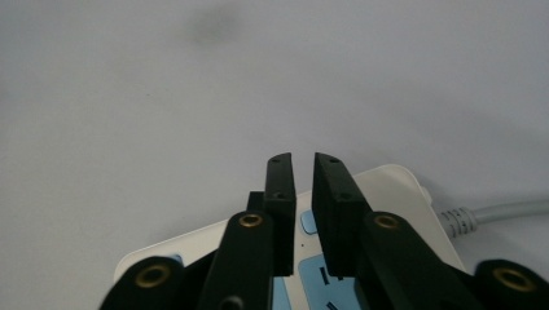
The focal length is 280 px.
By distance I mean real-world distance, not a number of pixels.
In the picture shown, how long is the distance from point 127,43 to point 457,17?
0.916ft

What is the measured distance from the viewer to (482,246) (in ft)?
0.45

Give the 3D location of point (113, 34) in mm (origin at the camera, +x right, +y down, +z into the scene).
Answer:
(-163, -123, 284)

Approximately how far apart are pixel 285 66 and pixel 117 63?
16.6 cm

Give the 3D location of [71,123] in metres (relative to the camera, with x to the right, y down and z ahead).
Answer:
(-0.179, -0.028, 0.248)

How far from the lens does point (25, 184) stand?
0.23 meters

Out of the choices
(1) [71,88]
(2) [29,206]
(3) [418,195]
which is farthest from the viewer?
(1) [71,88]

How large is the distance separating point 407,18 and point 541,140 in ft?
0.37

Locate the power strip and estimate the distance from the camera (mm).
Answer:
(394, 187), 132 mm

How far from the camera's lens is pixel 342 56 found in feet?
0.66

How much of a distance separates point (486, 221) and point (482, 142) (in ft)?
0.15

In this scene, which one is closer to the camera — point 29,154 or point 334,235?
point 334,235

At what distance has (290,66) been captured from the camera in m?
0.21

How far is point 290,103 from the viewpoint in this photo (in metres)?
0.20

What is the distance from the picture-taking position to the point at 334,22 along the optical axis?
0.21m

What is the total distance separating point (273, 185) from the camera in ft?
0.27

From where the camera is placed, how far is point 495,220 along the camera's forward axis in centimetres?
13.4

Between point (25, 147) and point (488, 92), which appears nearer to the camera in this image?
point (488, 92)
